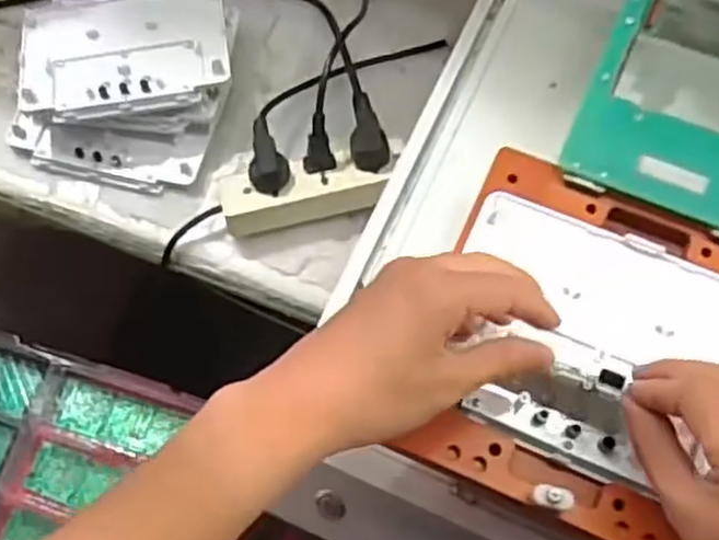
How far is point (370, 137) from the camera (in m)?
0.676
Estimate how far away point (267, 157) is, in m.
0.671
